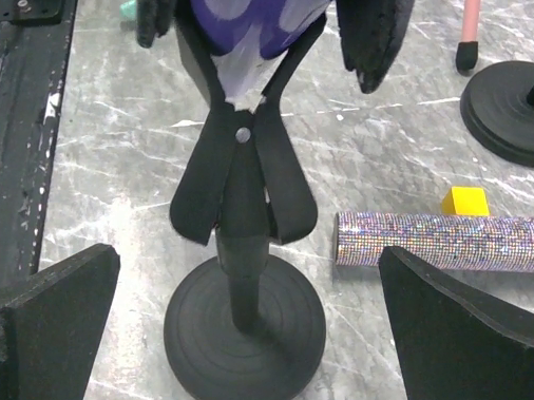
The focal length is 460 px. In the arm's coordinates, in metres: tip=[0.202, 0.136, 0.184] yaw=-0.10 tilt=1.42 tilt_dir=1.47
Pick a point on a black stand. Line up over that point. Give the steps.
Black stand: at (240, 188)
Where the gripper would land: (258, 368)
Error right in the image: about -0.002 m
Error up in the image: about 0.023 m
Image right, in the arm's axes = (cos(yaw), sin(yaw)) = (cos(-0.10), sin(-0.10)) = (0.995, -0.100)
Image up, in the arm's axes = (-sin(yaw), cos(yaw)) = (0.100, 0.995)
Move = error right * image right + error up * image up = -0.002 * (0.995, -0.100) + 0.023 * (0.100, 0.995) = (0.000, 0.023) m
Target = tip + move = (0.202, 0.136) + (0.000, 0.023) = (0.202, 0.159) m
Length of the move = sqrt(0.000^2 + 0.023^2) = 0.023 m
Already lined up (within 0.02 m)? 0.023 >= 0.02, so no
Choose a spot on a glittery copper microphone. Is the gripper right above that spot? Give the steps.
Glittery copper microphone: at (482, 243)
Where the gripper would land: (258, 368)
Error right in the image: about 0.152 m
Error up in the image: about 0.075 m
Image right, in the arm's axes = (cos(yaw), sin(yaw)) = (cos(-0.10), sin(-0.10)) = (0.995, -0.100)
Image up, in the arm's axes = (-sin(yaw), cos(yaw)) = (0.100, 0.995)
Move = error right * image right + error up * image up = 0.152 * (0.995, -0.100) + 0.075 * (0.100, 0.995) = (0.159, 0.059) m
Target = tip + move = (0.202, 0.136) + (0.159, 0.059) = (0.361, 0.195) m
Length of the move = sqrt(0.159^2 + 0.059^2) = 0.170 m
Lined up (within 0.02 m)? 0.170 >= 0.02, so no
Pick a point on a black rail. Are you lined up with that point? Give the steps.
Black rail: at (6, 159)
Where the gripper would land: (258, 368)
Error right in the image: about -0.218 m
Error up in the image: about 0.172 m
Image right, in the arm's axes = (cos(yaw), sin(yaw)) = (cos(-0.10), sin(-0.10)) = (0.995, -0.100)
Image up, in the arm's axes = (-sin(yaw), cos(yaw)) = (0.100, 0.995)
Move = error right * image right + error up * image up = -0.218 * (0.995, -0.100) + 0.172 * (0.100, 0.995) = (-0.200, 0.193) m
Target = tip + move = (0.202, 0.136) + (-0.200, 0.193) = (0.002, 0.329) m
Length of the move = sqrt((-0.200)^2 + 0.193^2) = 0.278 m
Lined up (within 0.02 m)? 0.278 >= 0.02, so no
